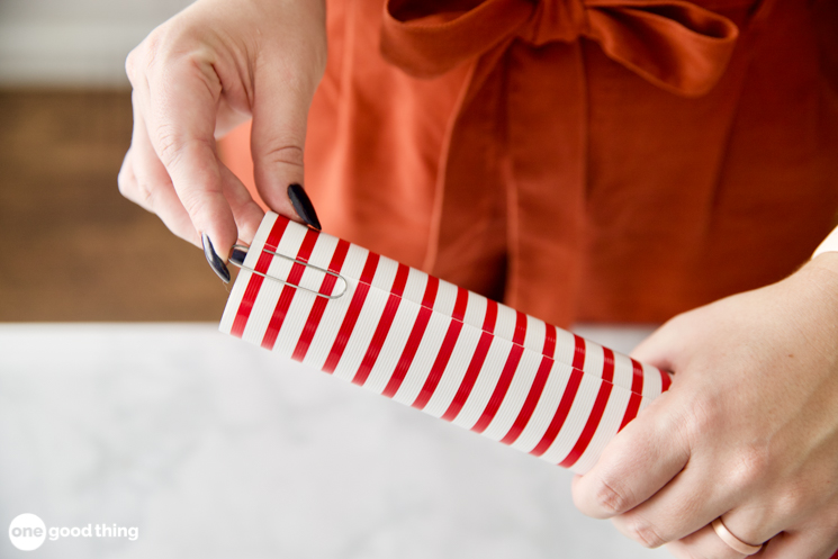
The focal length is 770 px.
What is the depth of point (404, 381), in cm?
31.1
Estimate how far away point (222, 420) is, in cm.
40.6
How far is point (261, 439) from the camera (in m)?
0.402
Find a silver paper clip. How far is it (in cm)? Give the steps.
Location: (243, 253)
Edges: (230, 254), (347, 289)
Span in the image = sqrt((347 - 230)**2 + (289 - 254)**2) = 122 px
Physical span ~ 4.6 cm
Depth = focal length * physical span / span in the image = 770 * 4.6 / 122 = 29.0 cm
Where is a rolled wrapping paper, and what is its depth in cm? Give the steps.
Location: (433, 344)
Edges: (241, 270), (632, 418)
Span in the image = sqrt((632 - 241)**2 + (418 - 270)**2) = 418 px
Physical span ~ 16.9 cm
Depth = focal length * physical span / span in the image = 770 * 16.9 / 418 = 31.1 cm
